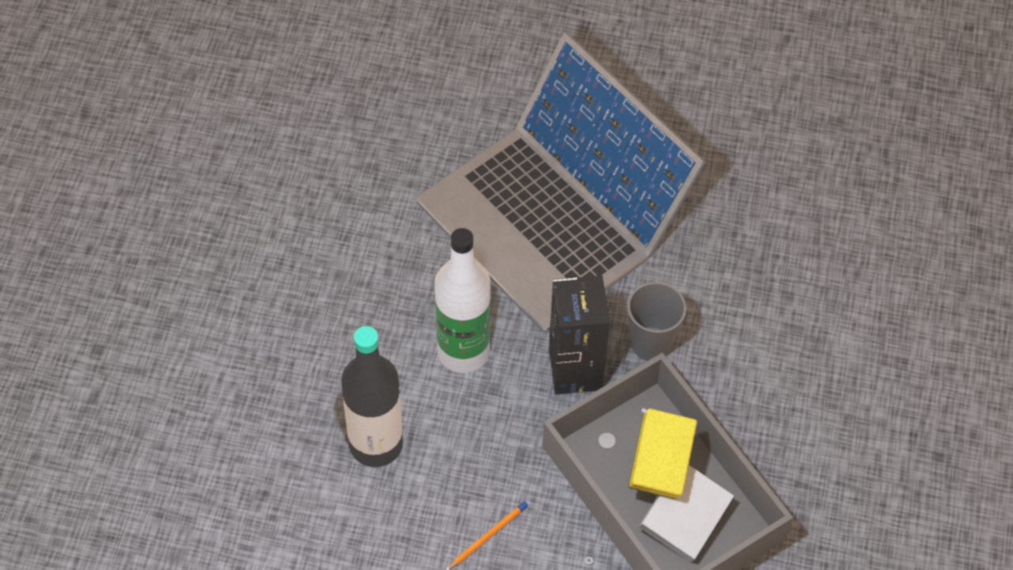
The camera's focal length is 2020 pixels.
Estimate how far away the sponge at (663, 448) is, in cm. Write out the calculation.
Physical span ≈ 11.0 cm
Edge pixels: (654, 493), (671, 414)
Span in pixels = √((671 − 654)² + (493 − 414)²) = 81 px
Depth = focal length × physical span / span in pixels = 2020 × 11.0 / 81 = 274.3 cm
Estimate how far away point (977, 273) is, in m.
2.985
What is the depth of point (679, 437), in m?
2.718
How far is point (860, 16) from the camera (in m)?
3.232
